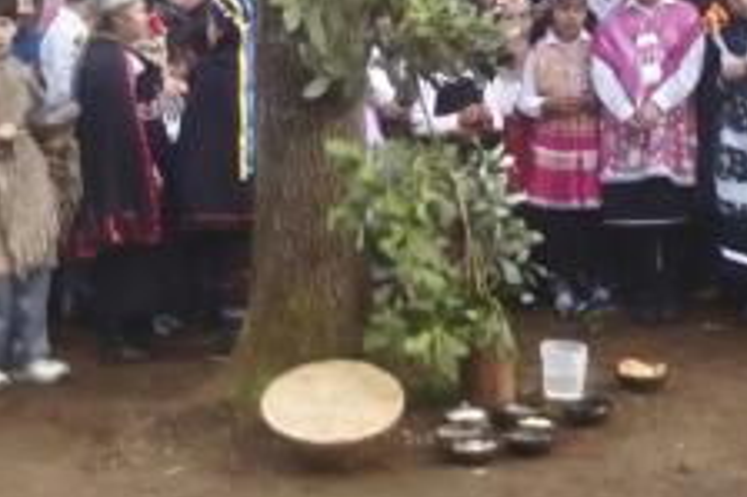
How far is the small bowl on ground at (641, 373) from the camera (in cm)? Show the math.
Endpoints: (613, 367), (667, 378)
Real size ≈ 22.0 cm
Apparent size = sqrt((667 - 613)^2 + (378 - 367)^2) = 55 px
Focal length ≈ 1760 px
Depth = focal length * real size / apparent size = 1760 * 22.0 / 55 = 704.0 cm
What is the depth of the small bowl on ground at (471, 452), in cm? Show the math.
Endpoints: (441, 450), (501, 450)
Real size ≈ 21.1 cm
Apparent size = 501 - 441 = 60 px
Depth = focal length * real size / apparent size = 1760 * 21.1 / 60 = 618.9 cm
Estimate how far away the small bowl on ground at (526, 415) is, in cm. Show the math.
Endpoints: (489, 419), (555, 421)
Real size ≈ 24.5 cm
Apparent size = sqrt((555 - 489)^2 + (421 - 419)^2) = 66 px
Depth = focal length * real size / apparent size = 1760 * 24.5 / 66 = 653.3 cm
